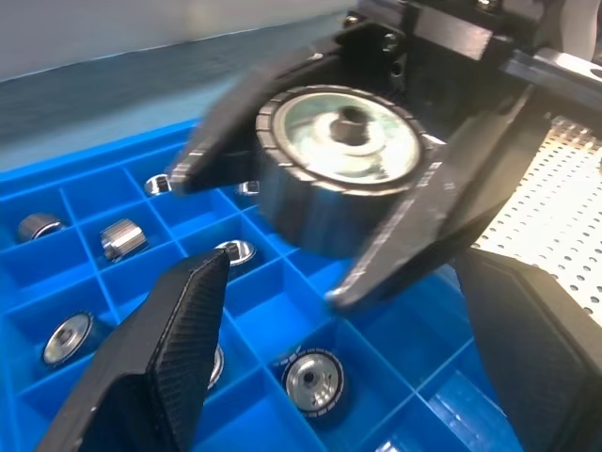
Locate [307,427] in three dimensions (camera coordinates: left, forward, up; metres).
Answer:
(-0.003, 0.164, -0.088)

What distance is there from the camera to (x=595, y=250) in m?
0.310

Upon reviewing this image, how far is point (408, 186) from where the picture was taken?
7.6 centimetres

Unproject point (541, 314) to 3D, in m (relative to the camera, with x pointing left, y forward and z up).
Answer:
(-0.046, 0.069, -0.016)

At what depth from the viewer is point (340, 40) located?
10.8 centimetres

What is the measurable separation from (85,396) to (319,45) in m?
0.106

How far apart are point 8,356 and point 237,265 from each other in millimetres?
128

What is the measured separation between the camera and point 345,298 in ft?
0.202

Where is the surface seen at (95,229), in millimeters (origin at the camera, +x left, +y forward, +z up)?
(148, 264, 1)

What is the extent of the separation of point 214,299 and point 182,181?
0.105 ft

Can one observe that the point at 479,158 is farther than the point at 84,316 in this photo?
No

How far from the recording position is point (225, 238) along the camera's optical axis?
0.891 ft

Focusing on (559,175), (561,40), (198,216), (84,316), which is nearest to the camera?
(561,40)

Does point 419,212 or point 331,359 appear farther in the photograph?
point 331,359

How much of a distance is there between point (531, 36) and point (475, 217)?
0.052 metres

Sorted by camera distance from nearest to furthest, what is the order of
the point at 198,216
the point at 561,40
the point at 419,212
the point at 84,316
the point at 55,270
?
the point at 419,212 → the point at 561,40 → the point at 84,316 → the point at 55,270 → the point at 198,216

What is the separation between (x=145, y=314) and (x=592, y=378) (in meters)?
0.078

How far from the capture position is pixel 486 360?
0.087 metres

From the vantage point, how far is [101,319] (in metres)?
0.217

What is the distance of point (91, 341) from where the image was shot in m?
0.204

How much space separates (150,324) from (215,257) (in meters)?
0.030

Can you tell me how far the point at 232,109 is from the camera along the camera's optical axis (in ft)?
0.298

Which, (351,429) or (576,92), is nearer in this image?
(576,92)
